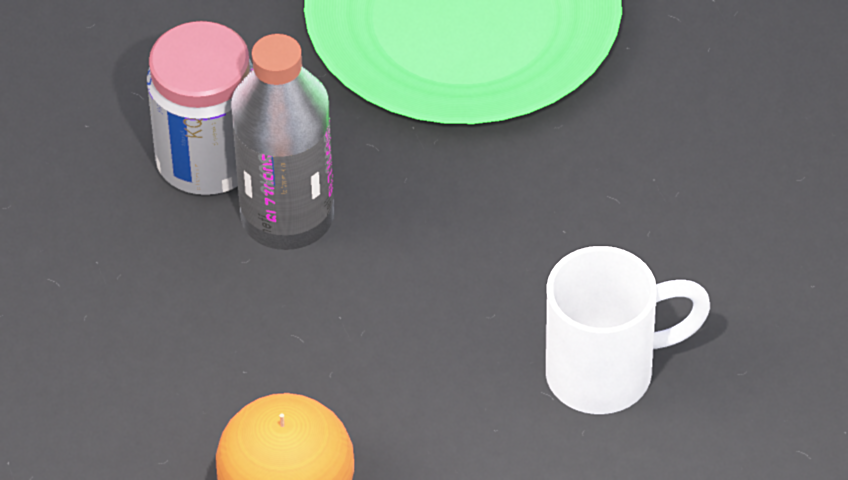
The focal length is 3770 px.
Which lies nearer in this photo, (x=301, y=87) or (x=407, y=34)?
(x=301, y=87)

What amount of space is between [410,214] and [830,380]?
294 millimetres

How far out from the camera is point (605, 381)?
230.6 cm

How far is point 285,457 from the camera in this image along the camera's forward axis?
2.23 m

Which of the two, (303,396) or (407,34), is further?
(407,34)

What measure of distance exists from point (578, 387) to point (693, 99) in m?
0.27

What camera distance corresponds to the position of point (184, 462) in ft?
7.59

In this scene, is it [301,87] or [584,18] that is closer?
[301,87]

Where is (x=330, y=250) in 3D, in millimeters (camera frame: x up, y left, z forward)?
(-7, 60, 2415)

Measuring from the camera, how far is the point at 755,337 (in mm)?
2367

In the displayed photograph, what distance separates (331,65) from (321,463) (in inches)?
14.04

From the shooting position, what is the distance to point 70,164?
2.46m

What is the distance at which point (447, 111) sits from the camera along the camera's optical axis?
8.092 feet

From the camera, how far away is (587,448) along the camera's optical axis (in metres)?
2.32

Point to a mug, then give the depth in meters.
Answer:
(609, 327), 2.365 meters

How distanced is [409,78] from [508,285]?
0.18 meters

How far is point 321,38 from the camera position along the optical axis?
250.6 cm

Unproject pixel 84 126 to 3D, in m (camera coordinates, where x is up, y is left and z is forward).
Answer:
(0.075, 0.223, 2.482)
